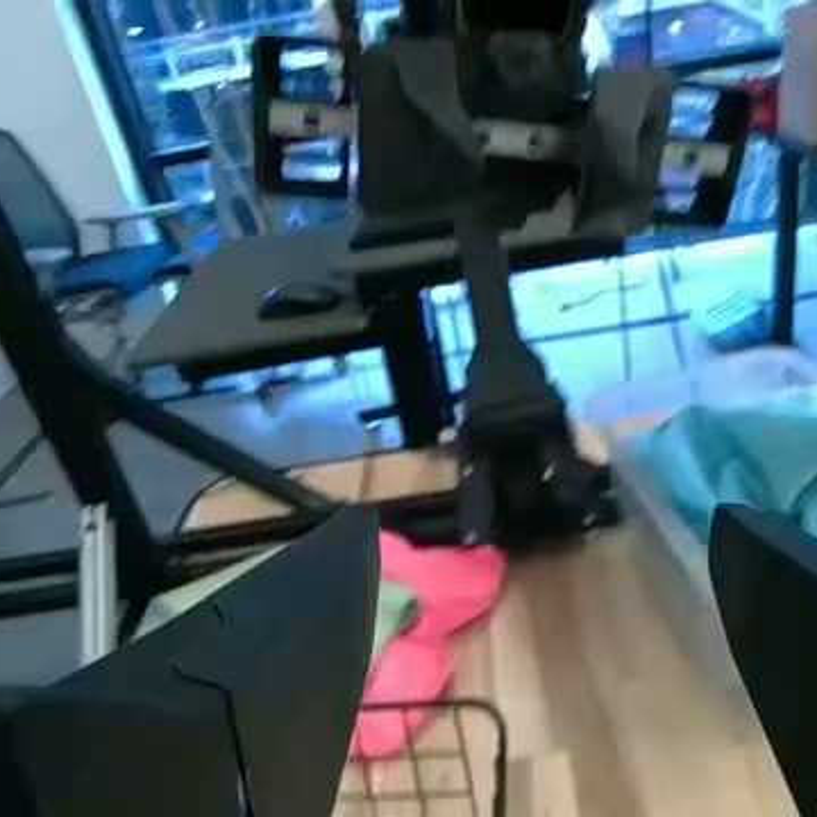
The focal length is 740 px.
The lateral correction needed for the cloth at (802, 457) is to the right.
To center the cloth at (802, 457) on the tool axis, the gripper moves 0.175 meters right and 0.123 meters down.
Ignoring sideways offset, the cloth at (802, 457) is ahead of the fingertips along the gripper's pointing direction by 0.299 meters.
